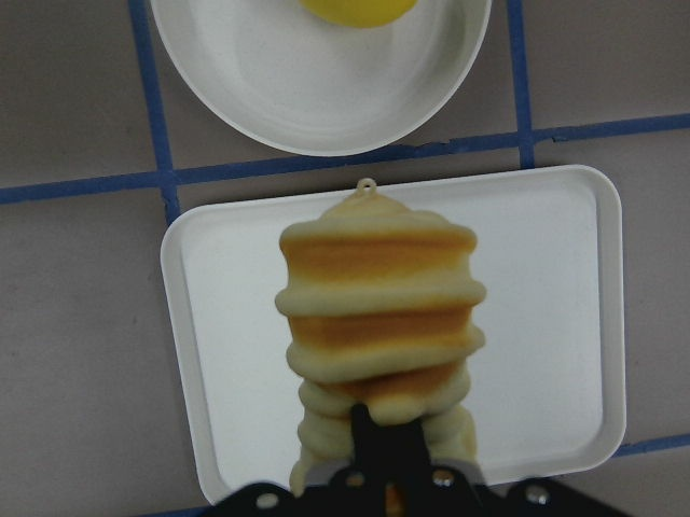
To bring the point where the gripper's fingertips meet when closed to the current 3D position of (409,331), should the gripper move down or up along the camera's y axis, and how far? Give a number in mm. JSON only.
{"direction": "up", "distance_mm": 38}

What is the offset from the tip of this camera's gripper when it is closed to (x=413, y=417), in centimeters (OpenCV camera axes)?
(0.7, -1.4, -2.1)

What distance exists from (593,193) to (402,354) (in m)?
0.267

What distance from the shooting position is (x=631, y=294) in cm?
35.9

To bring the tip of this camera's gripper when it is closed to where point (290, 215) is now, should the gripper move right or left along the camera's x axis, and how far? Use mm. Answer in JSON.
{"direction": "left", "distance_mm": 49}

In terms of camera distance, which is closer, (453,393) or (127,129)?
(453,393)

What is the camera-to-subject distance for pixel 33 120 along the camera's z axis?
0.314m

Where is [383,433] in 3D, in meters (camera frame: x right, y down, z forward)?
(0.010, 0.049, 0.141)

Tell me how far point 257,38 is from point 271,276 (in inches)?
5.97

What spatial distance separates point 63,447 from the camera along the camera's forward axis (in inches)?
13.70

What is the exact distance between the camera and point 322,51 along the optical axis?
1.035 ft

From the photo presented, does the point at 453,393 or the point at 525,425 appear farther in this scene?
the point at 525,425

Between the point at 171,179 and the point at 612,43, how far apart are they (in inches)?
11.97

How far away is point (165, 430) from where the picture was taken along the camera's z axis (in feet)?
1.152

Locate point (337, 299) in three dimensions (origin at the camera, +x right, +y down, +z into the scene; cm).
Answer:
(-0.2, 1.1, 13.4)

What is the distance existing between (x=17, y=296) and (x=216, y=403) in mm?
149

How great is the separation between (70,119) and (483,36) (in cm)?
26.0

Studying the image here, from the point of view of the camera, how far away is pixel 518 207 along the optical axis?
0.342 meters

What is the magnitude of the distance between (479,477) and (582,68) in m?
0.303

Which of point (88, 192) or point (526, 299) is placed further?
point (526, 299)

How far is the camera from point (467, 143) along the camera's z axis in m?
0.334

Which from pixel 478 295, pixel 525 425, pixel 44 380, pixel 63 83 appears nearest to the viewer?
pixel 478 295

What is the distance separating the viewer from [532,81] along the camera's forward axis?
0.331m

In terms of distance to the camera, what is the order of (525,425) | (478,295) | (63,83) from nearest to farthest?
(478,295) → (63,83) → (525,425)

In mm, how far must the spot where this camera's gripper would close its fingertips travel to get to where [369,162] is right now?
211

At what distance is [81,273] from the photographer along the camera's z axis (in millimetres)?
331

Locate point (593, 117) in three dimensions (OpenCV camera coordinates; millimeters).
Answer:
(166, -95, 337)
